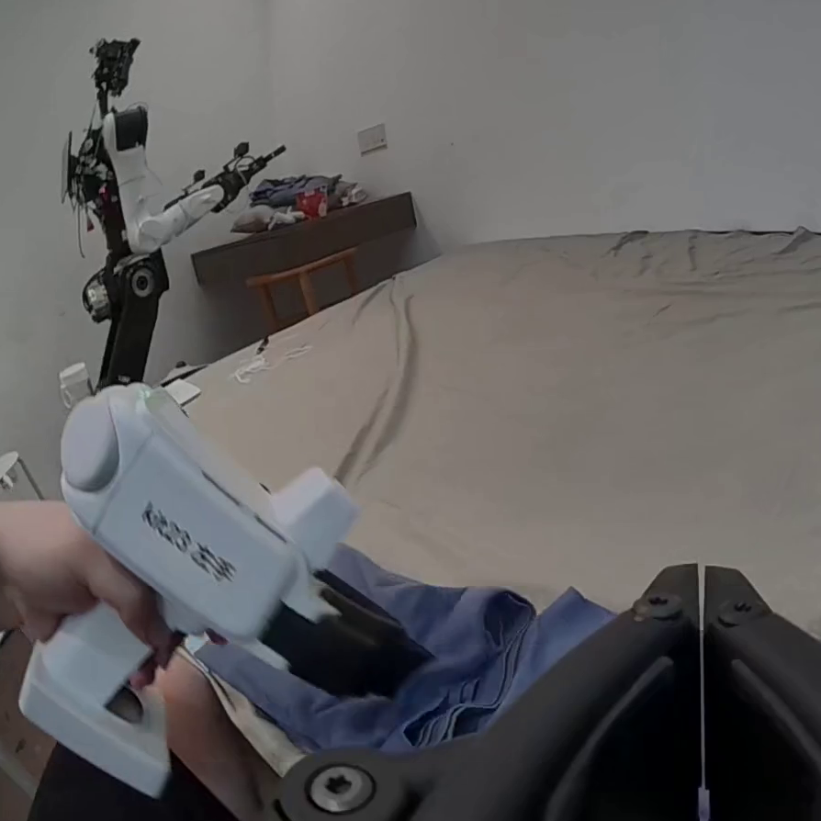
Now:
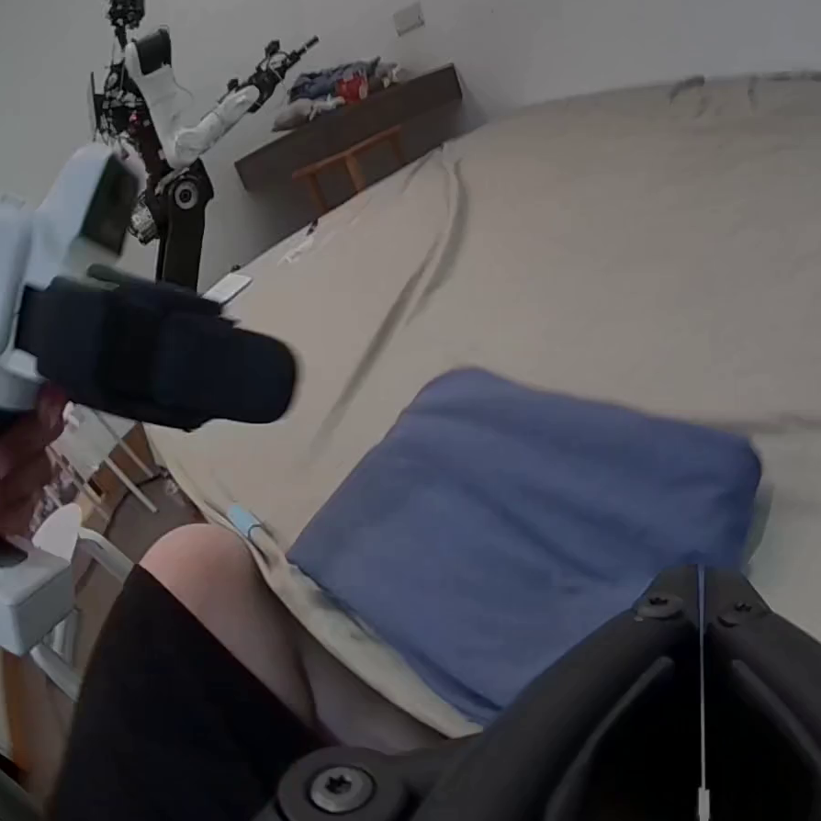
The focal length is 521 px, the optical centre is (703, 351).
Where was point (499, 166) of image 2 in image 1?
[448, 311]
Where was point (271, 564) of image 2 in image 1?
[235, 705]
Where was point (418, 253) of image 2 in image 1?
[369, 400]
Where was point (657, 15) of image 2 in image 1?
[607, 165]
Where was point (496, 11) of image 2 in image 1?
[456, 145]
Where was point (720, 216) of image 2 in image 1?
[657, 391]
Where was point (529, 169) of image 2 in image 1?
[478, 319]
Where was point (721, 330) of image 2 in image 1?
[656, 513]
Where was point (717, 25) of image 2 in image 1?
[663, 179]
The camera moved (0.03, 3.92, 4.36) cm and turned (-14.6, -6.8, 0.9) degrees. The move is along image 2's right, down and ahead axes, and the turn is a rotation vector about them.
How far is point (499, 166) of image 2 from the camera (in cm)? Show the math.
Match in image 1: (448, 311)
Lens distortion: too large to triangulate
Depth by eye: about 94.3 cm
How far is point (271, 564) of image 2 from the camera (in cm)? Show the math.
Match in image 1: (235, 705)
Lens distortion: too large to triangulate
Depth by eye: about 24.3 cm
